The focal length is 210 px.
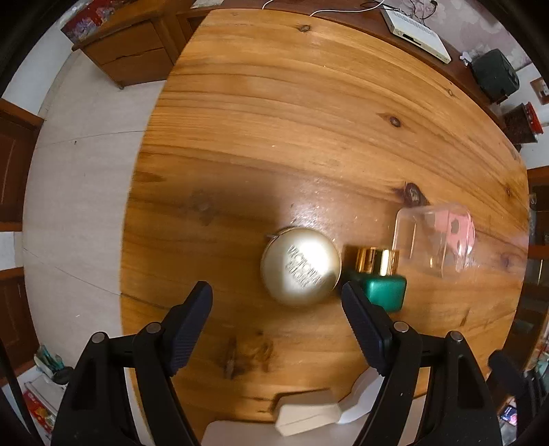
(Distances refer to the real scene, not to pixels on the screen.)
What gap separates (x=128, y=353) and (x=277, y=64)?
21.8 centimetres

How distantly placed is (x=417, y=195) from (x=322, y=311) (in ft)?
0.418

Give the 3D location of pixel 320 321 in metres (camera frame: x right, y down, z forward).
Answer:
(0.034, 0.070, 0.147)

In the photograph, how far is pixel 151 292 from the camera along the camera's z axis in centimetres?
13.7

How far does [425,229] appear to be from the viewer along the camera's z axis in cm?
15.4

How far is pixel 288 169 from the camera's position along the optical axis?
0.471 ft

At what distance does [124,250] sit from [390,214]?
0.704ft

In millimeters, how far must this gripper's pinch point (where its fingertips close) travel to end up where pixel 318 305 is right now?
42

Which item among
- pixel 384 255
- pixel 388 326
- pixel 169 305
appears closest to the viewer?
pixel 388 326

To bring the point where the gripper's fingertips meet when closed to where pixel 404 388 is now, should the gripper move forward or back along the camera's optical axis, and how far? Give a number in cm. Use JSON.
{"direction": "back", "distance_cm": 9.0}

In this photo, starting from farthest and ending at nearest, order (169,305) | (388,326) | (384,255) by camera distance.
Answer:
(169,305)
(384,255)
(388,326)

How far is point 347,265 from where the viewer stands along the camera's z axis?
0.148 m

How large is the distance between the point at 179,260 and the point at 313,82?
7.01 inches

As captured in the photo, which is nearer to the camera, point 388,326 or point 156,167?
point 388,326

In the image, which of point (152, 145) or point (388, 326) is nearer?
point (388, 326)

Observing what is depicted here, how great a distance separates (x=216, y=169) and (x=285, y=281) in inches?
3.50

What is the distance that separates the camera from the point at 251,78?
5.53 inches

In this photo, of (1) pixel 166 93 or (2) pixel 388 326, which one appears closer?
(2) pixel 388 326

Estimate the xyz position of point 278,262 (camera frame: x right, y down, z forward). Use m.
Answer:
(0.002, 0.020, 0.126)

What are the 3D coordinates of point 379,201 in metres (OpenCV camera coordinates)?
(0.081, -0.022, 0.149)

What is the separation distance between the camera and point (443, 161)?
0.509ft

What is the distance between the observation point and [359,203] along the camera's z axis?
148 millimetres

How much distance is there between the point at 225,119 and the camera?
140mm

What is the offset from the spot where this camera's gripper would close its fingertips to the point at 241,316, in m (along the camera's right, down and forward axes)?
(-0.025, 0.028, 0.012)

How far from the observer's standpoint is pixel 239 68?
13.9 centimetres

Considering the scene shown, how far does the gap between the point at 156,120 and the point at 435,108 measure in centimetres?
28.0

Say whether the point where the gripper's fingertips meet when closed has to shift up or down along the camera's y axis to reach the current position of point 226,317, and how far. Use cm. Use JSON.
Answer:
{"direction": "down", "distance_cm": 2.9}
